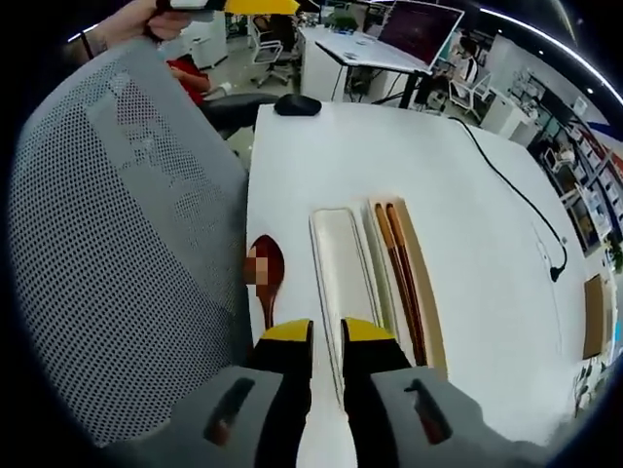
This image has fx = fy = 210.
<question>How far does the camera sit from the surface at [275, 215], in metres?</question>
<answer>Somewhere near 0.253 m.</answer>
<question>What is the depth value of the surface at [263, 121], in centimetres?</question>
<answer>That's 36.6 cm.</answer>
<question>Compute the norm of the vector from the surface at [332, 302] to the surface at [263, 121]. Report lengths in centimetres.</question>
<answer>It's about 36.0 cm.</answer>
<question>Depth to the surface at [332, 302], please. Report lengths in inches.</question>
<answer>Depth: 8.0 in.</answer>
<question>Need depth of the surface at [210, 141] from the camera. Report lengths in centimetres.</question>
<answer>Approximately 21.0 cm.</answer>
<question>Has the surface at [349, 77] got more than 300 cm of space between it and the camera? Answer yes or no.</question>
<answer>no</answer>
